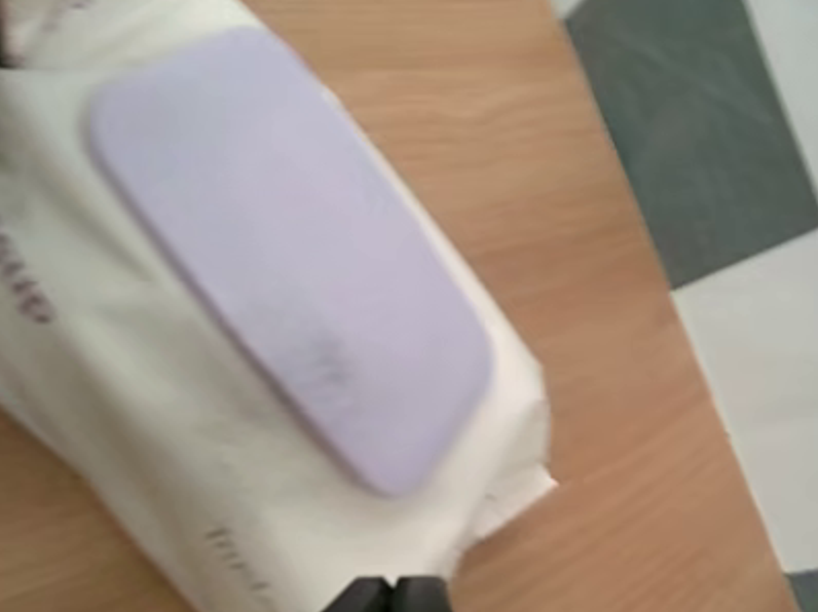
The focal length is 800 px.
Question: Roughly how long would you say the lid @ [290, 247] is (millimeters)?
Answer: It's about 116 millimeters long.

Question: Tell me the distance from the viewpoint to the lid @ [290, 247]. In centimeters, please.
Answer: It's 19.4 centimeters away.

